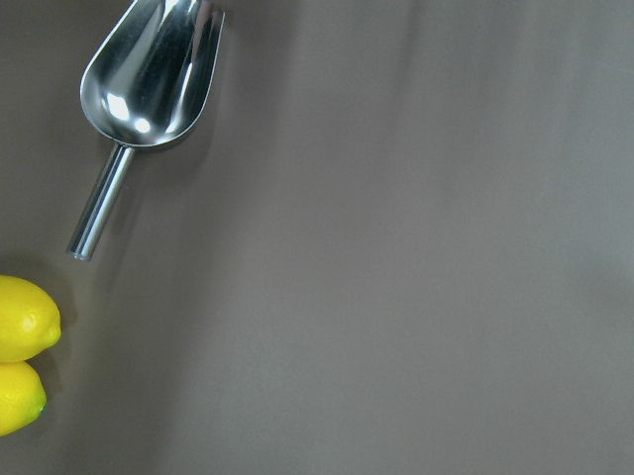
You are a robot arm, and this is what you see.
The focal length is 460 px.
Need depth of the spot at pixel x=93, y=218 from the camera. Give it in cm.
35.0 cm

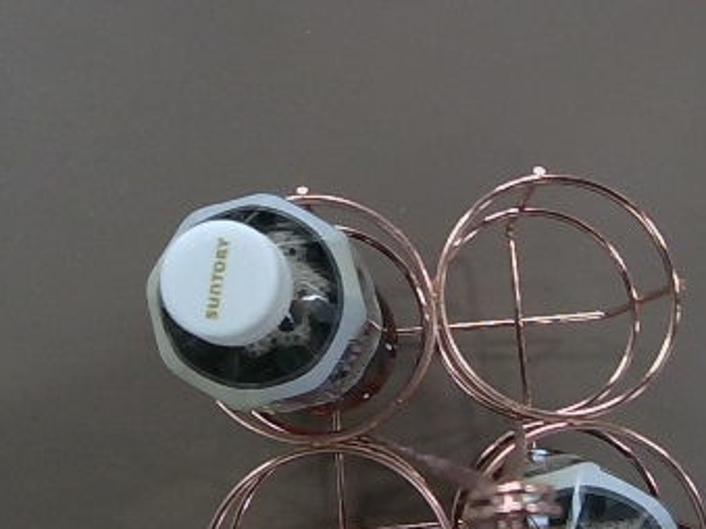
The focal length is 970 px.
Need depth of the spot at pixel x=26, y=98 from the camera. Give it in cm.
47.6 cm

